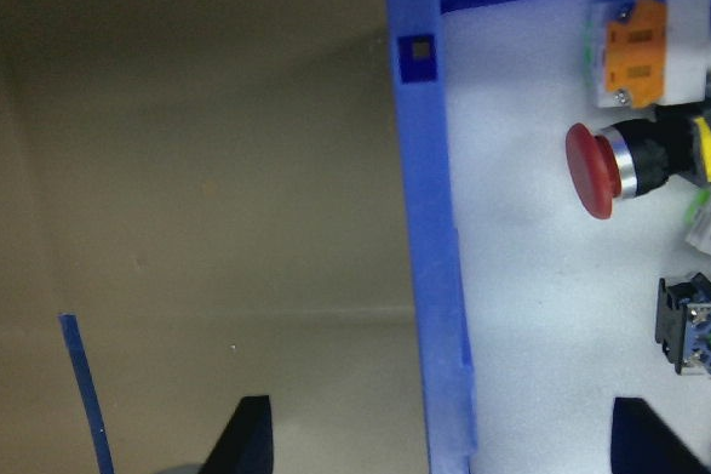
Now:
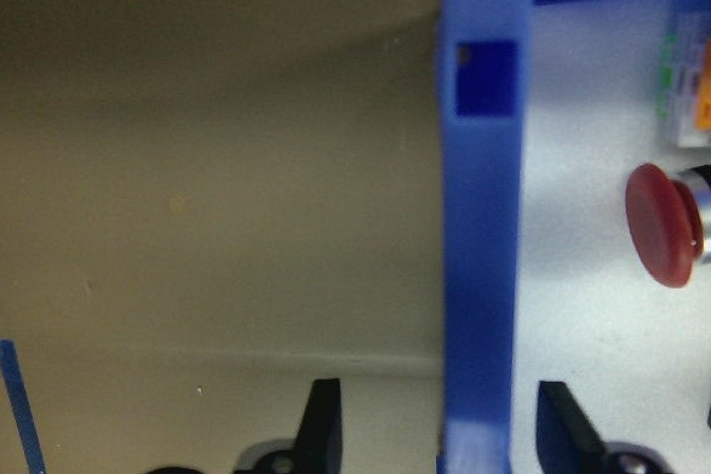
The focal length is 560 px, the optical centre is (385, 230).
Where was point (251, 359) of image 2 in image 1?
[275, 317]
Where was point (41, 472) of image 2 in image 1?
[101, 430]
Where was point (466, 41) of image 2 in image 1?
[403, 36]
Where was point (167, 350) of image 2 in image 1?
[205, 314]
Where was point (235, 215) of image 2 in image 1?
[256, 194]
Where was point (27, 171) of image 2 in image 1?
[82, 169]
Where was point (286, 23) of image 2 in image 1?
[289, 33]
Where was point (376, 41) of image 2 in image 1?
[362, 43]
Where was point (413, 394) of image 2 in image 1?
[414, 338]
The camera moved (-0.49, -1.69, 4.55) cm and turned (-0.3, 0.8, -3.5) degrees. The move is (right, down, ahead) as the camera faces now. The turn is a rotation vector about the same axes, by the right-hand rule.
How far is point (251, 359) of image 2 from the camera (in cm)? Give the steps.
Match in image 1: (275, 317)
Lens distortion: small
Without the rotation = (275, 317) rotated by (0.3, -0.8, 3.5) degrees = (262, 307)
Disparity in y = 307 - 359 = -52 px
Pixels from centre = 307 - 230 = 77 px
Depth = (focal length · move down - pixels from centre · move ahead) / disparity = (560 · (-1.69) - 77 · 4.55) / (-52) = (-946.4 - 350.35) / (-52) = -1296.75 / (-52) = 24.9 cm
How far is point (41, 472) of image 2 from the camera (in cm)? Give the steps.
Match in image 1: (101, 430)
Lens distortion: small
Without the rotation = (101, 430) rotated by (0.3, -0.8, 3.5) degrees = (80, 410)
Disparity in y = 410 - 472 = -62 px
Pixels from centre = 410 - 230 = 180 px
Depth = (focal length · move down - pixels from centre · move ahead) / disparity = (560 · (-1.69) - 180 · 4.55) / (-62) = (-946.4 - 819) / (-62) = -1765.4 / (-62) = 28.5 cm
